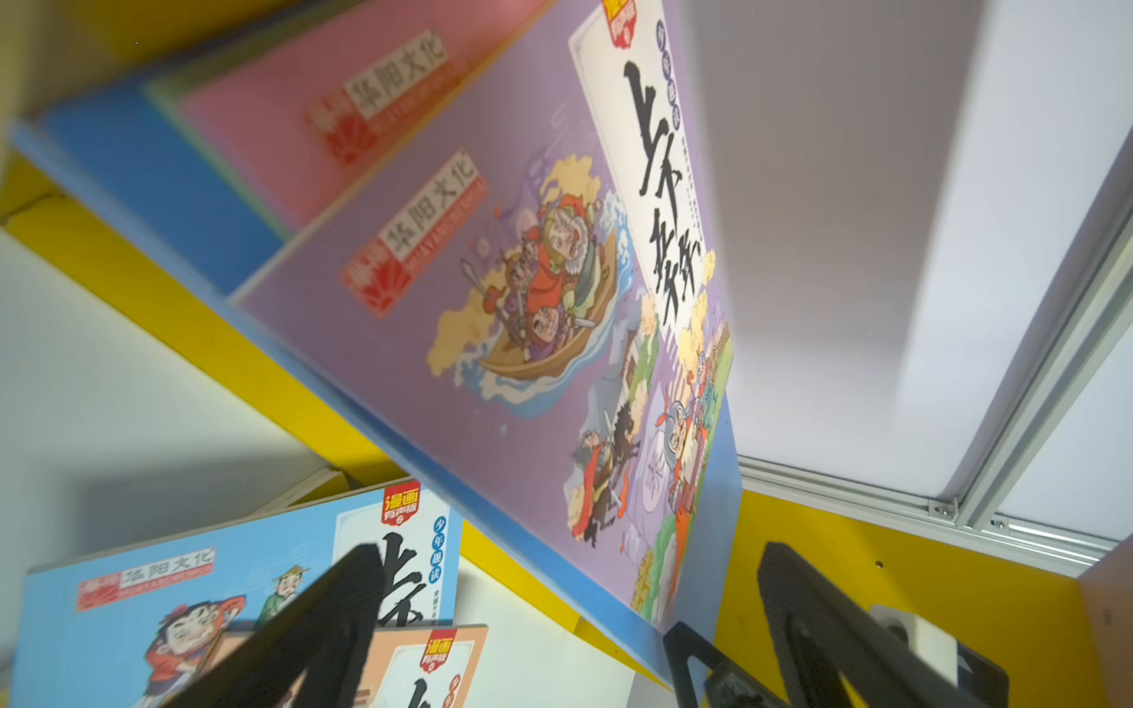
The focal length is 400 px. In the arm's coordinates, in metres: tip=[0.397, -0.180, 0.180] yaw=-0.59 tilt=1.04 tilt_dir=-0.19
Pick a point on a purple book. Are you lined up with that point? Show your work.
Purple book: at (501, 293)
Spot straight below the gripper: (267, 432)
Gap right in the image ≈ 0.001 m
Gap up in the image ≈ 0.061 m
Image right, in the arm's axes = (cos(yaw), sin(yaw)) = (cos(-0.59), sin(-0.59)) = (0.831, -0.556)
Image up, in the arm's axes = (-sin(yaw), cos(yaw)) = (0.556, 0.831)
Move = gap right × image right + gap up × image up = 0.001 × (0.831, -0.556) + 0.061 × (0.556, 0.831) = (0.035, 0.050) m
Goal = tip + move = (0.397, -0.180) + (0.035, 0.050) = (0.432, -0.130) m
Distance to move = √(0.035² + 0.050²) = 0.061 m
Lined up (within 0.02 m)? 0.061 ≥ 0.02, so no
